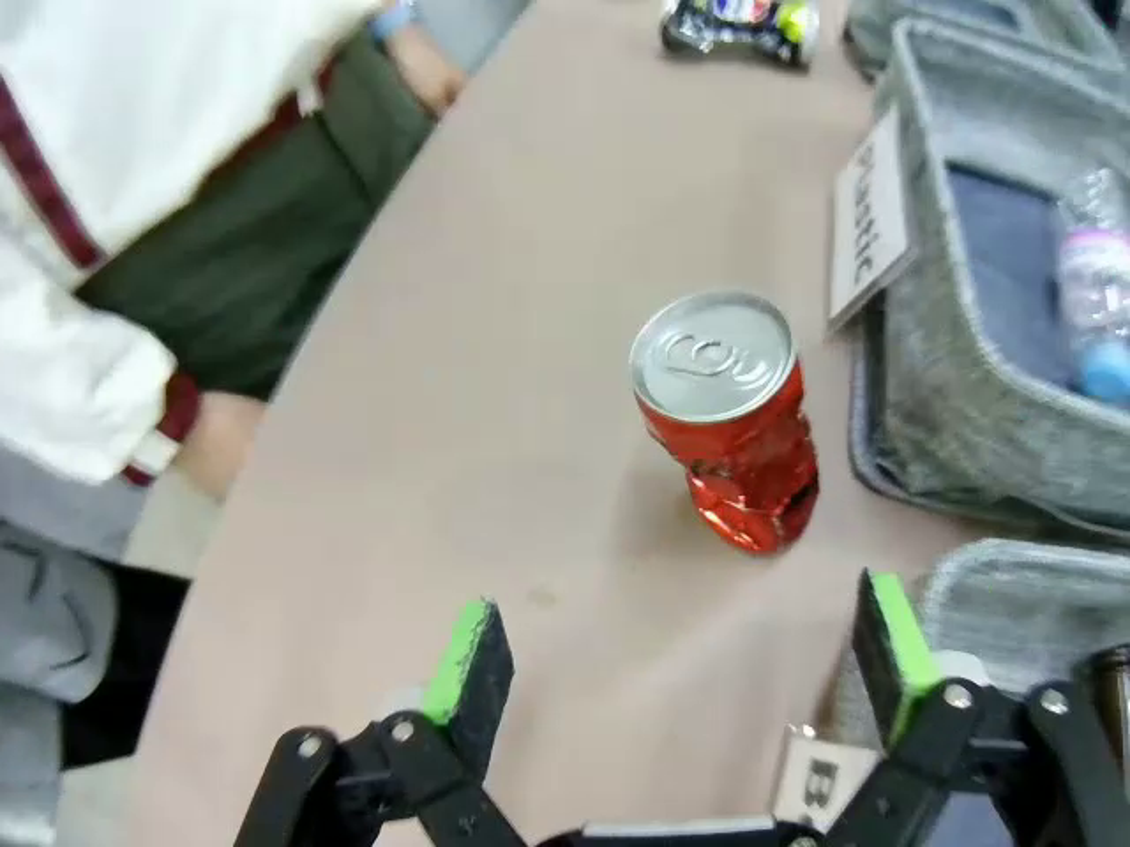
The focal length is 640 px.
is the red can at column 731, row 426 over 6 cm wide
Nope
